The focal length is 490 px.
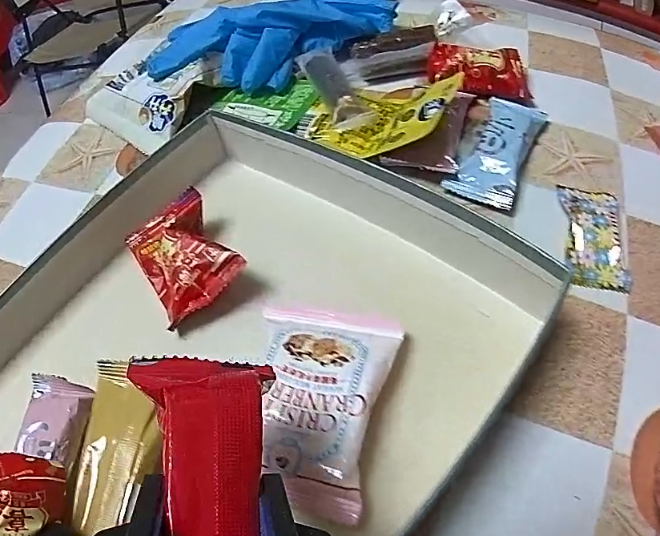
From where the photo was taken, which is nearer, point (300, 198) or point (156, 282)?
point (156, 282)

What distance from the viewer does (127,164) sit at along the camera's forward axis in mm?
308

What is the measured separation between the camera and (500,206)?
236 mm

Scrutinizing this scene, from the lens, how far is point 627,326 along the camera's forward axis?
0.196 m

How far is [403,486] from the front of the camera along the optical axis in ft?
0.536

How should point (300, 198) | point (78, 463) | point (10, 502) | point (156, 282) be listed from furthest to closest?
point (300, 198) → point (156, 282) → point (78, 463) → point (10, 502)

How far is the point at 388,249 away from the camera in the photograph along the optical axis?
9.11 inches

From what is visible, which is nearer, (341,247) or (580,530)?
(580,530)

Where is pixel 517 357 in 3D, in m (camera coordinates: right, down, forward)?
(0.077, 0.033, 0.190)

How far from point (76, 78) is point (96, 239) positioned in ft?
5.511

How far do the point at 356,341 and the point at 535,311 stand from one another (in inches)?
3.14

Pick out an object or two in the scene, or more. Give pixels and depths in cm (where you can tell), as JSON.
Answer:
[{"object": "white cranberry packet", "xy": [327, 408], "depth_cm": 16.4}, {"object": "long red wrapper", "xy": [211, 504], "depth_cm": 9.7}, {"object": "checkered tablecloth", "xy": [647, 296]}]

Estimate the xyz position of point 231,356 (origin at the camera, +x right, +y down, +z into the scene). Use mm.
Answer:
(-41, 37, 203)

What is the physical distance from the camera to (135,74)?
0.334 m

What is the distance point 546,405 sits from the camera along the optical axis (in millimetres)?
179

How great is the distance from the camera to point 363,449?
0.173m

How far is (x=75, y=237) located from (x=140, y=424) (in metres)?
0.114

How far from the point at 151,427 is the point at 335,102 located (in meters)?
0.209
